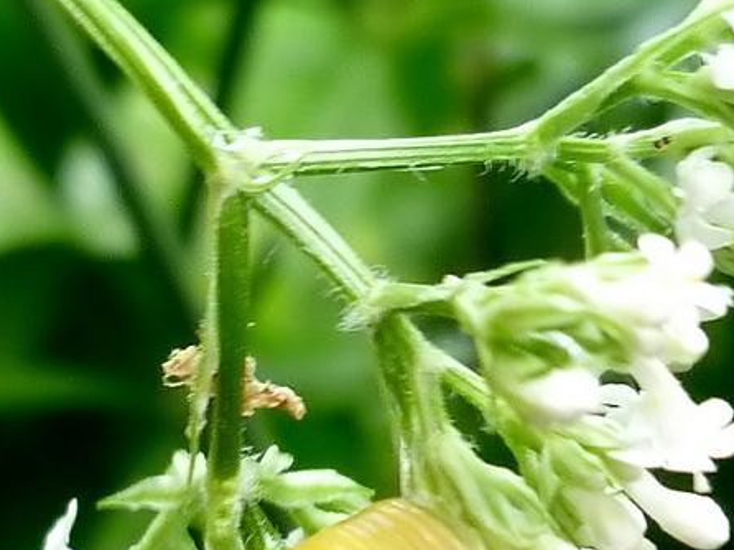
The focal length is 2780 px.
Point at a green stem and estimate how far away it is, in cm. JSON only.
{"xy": [484, 150], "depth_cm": 12.5}
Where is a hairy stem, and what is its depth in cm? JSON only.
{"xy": [227, 392], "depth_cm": 12.7}
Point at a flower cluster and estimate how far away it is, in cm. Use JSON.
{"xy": [537, 368], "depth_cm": 12.3}
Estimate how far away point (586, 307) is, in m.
0.121
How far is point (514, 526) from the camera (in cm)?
12.9
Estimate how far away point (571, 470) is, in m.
0.128
